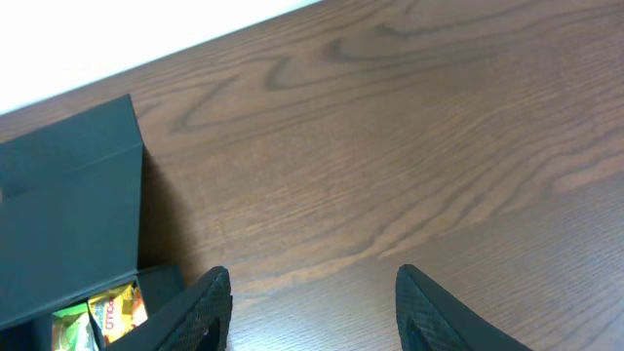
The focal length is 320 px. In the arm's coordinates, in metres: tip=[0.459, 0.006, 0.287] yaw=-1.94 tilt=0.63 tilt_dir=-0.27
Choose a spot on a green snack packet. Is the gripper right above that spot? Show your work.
Green snack packet: at (72, 331)
Spot straight below the gripper: (326, 251)
Error right in the image ≈ -0.286 m
Error up in the image ≈ -0.090 m
Image right, in the arm's axes = (cos(yaw), sin(yaw)) = (cos(-1.94), sin(-1.94)) = (-0.361, -0.933)
Image up, in the arm's axes = (-sin(yaw), cos(yaw)) = (0.933, -0.361)
Move = error right * image right + error up * image up = -0.286 * (-0.361, -0.933) + (-0.090) * (0.933, -0.361) = (0.019, 0.299) m
New position = tip + move = (0.459, 0.006) + (0.019, 0.299) = (0.478, 0.305) m
Distance to move = sqrt(0.019^2 + 0.299^2) = 0.300 m
Lined up (within 0.02 m)? 0.300 >= 0.02, so no
